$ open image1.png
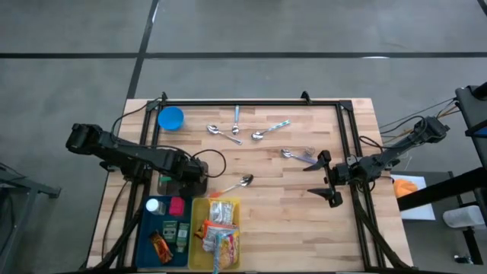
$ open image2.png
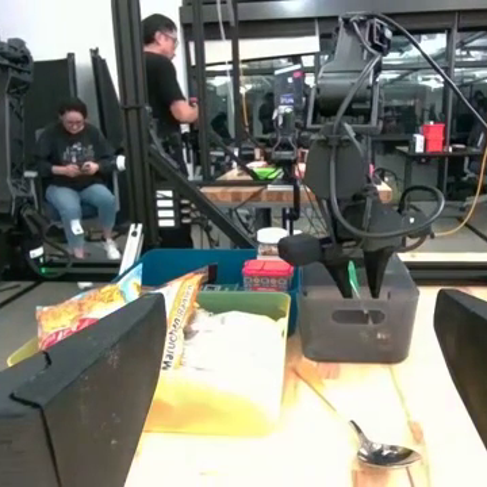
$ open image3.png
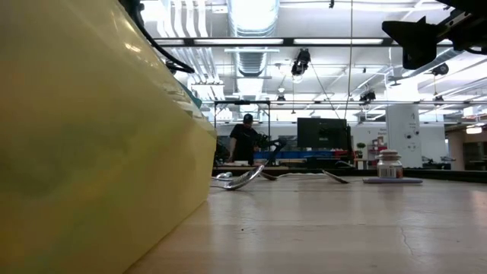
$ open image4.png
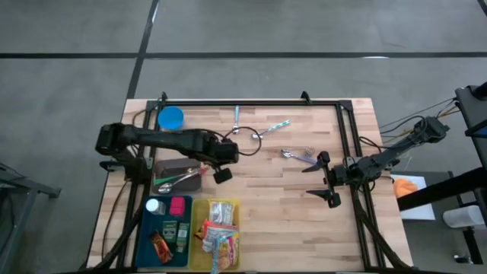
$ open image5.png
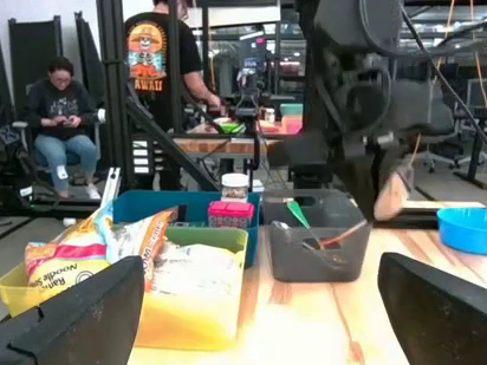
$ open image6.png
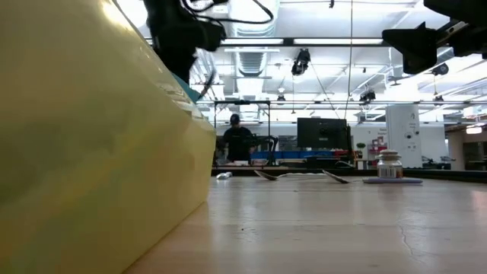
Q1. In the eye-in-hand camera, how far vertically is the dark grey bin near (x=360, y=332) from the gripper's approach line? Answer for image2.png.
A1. Down 21.2 cm.

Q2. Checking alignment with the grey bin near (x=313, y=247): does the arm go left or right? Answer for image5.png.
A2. Right.

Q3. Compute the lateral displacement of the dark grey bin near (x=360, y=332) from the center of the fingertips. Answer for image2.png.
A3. Right 9.1 cm.

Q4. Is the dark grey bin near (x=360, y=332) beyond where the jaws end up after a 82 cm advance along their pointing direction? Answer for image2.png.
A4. Nope.

